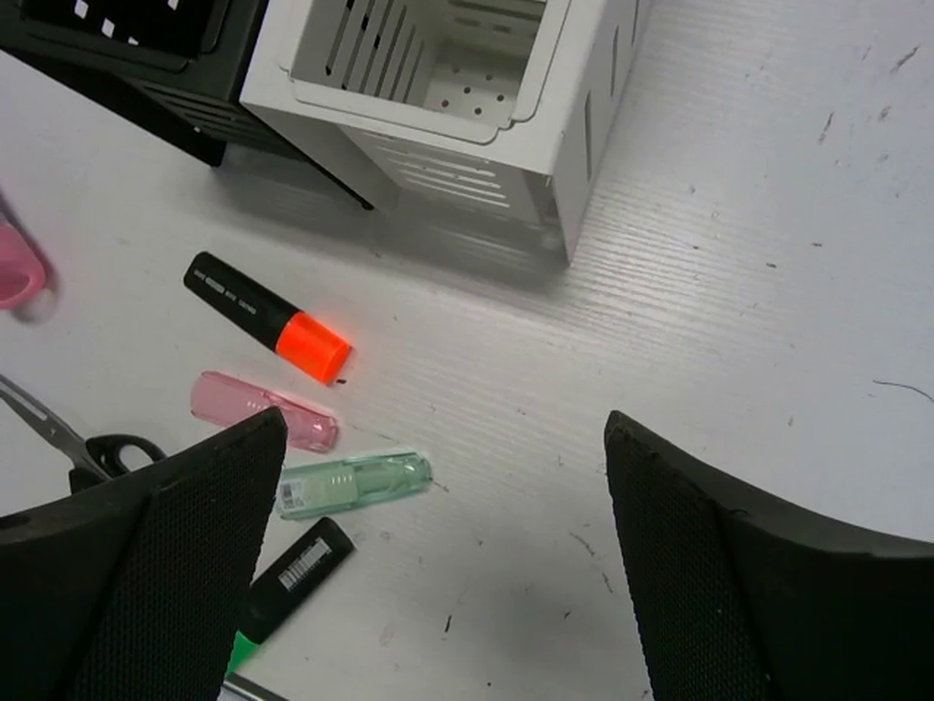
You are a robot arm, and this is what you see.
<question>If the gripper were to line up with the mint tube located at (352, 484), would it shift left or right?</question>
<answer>From what I can see, left.</answer>
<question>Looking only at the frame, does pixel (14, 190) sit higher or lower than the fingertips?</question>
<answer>In the frame, pixel (14, 190) appears higher than the fingertips.</answer>
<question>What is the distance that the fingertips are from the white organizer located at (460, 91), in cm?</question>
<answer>The white organizer located at (460, 91) is 19.4 cm away.</answer>
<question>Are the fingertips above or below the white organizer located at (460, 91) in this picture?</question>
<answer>The fingertips appear below the white organizer located at (460, 91) in the picture.</answer>
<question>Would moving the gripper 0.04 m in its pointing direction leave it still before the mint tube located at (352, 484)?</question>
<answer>yes</answer>
